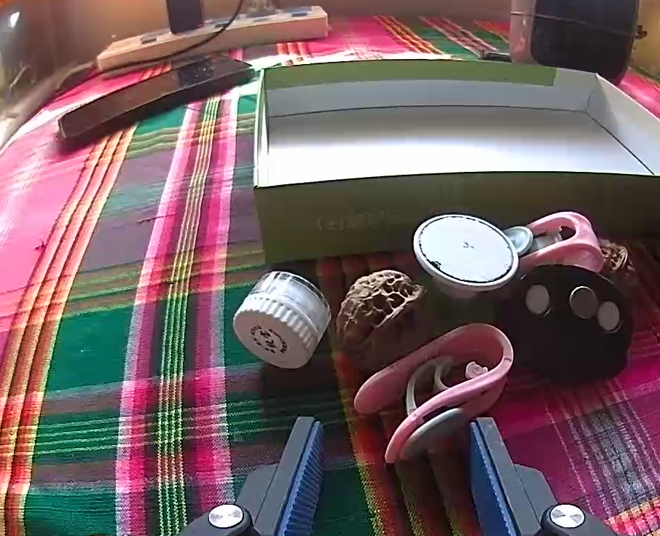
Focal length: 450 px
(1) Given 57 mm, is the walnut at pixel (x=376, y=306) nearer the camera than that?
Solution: Nope
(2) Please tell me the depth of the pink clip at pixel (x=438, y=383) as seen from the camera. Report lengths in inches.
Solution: Approximately 4.7 in
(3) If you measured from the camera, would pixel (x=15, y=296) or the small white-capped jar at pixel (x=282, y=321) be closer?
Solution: The small white-capped jar at pixel (x=282, y=321)
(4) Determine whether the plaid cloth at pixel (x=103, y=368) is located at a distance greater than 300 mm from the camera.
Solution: Nope
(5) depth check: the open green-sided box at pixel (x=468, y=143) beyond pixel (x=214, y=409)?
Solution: Yep
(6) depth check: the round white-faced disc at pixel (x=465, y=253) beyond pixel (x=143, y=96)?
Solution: Nope
